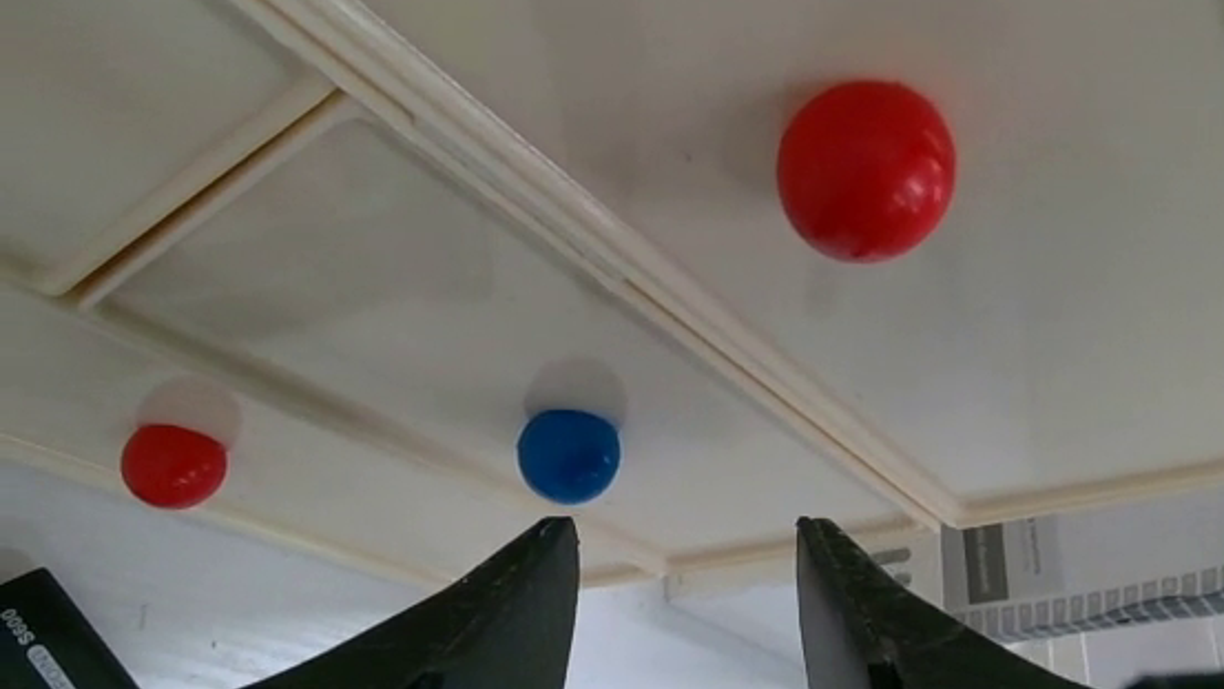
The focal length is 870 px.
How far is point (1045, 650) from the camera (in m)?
0.540
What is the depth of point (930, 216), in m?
0.091
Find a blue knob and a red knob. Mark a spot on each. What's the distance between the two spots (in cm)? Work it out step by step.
Blue knob: at (567, 448), depth ~ 15.7 cm
Red knob: at (868, 149), depth ~ 8.8 cm
Difference in the image plane ~ 5.2 cm
Depth difference = 15.7 - 8.8 = 6.9 cm
Distance = sqrt(difference in the image plane**2 + depth difference**2) = sqrt(5.2**2 + 6.9**2) = 8.6 cm
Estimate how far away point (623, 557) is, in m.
0.228
